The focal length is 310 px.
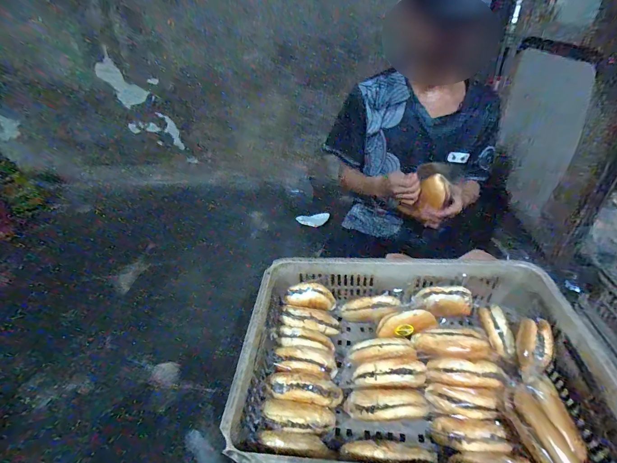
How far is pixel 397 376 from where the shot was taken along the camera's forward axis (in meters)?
0.575

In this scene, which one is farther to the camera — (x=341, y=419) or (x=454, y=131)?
(x=454, y=131)

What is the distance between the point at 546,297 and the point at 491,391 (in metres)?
0.246

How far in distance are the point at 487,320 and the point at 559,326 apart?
4.77 inches

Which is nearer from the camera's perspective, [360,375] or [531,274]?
[360,375]

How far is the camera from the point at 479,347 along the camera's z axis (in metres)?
0.610

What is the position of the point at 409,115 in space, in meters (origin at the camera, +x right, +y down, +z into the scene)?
(0.280, -0.322, 0.860)

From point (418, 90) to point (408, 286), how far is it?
52.3 centimetres

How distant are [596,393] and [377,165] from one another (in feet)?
2.228

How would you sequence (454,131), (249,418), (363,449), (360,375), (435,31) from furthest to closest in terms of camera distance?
(454,131) > (435,31) > (360,375) > (249,418) > (363,449)

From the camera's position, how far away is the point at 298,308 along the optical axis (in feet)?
2.307

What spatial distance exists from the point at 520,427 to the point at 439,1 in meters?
0.871

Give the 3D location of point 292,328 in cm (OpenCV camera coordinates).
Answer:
(-3.5, 20.7, 66.2)

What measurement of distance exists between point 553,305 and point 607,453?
0.808 feet

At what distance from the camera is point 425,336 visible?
0.631 meters

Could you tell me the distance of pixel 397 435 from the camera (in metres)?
0.558

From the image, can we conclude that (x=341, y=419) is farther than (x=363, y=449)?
Yes

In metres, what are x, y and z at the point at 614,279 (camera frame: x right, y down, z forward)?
(0.818, 0.127, 0.828)

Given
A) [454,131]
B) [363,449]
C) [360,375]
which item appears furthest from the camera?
[454,131]

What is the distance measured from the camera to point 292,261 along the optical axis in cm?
75.0

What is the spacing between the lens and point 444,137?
0.871 m

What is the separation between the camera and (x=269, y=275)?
2.339 ft

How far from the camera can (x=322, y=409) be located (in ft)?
1.833
